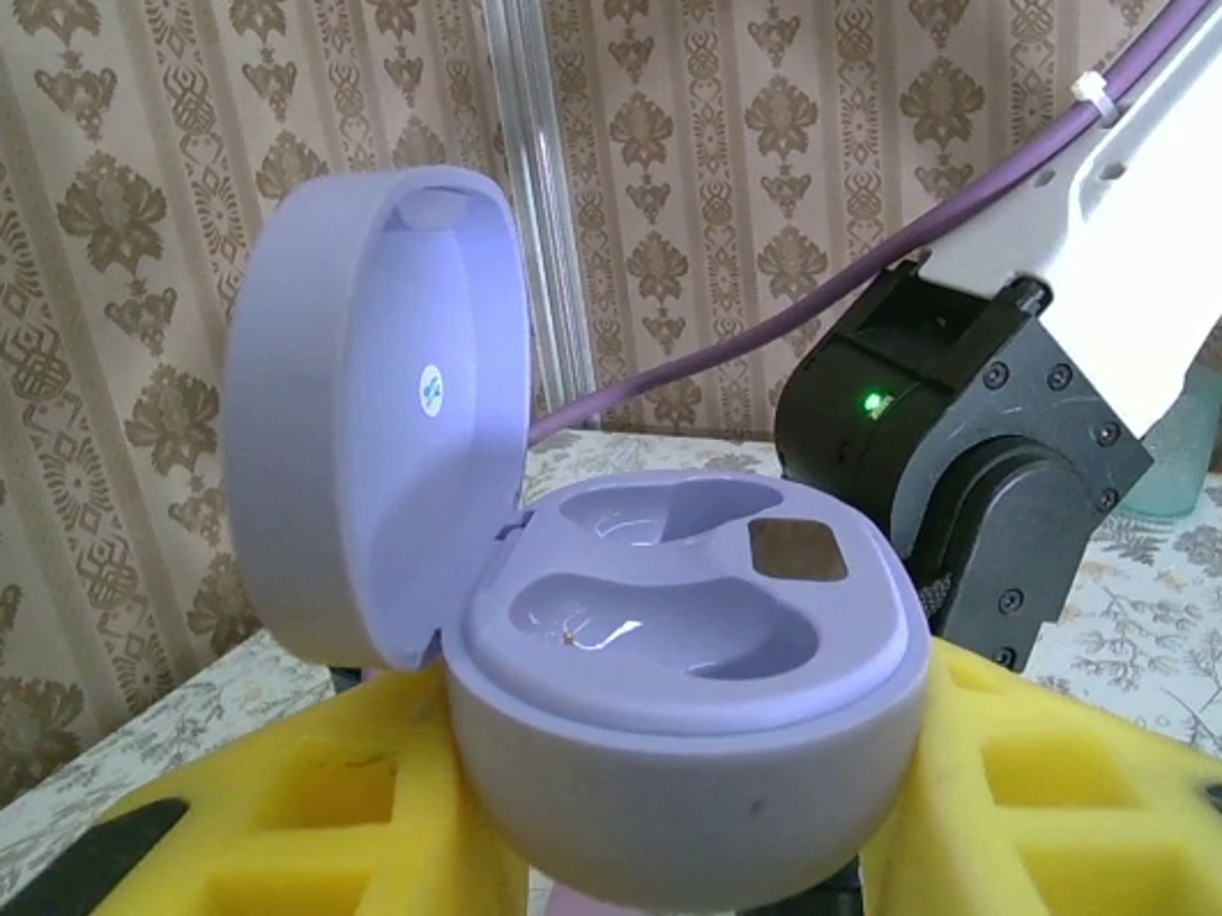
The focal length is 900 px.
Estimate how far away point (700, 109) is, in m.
0.83
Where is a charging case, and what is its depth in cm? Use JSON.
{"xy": [769, 629], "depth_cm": 7.2}
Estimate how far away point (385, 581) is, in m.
0.07
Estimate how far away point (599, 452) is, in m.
0.87
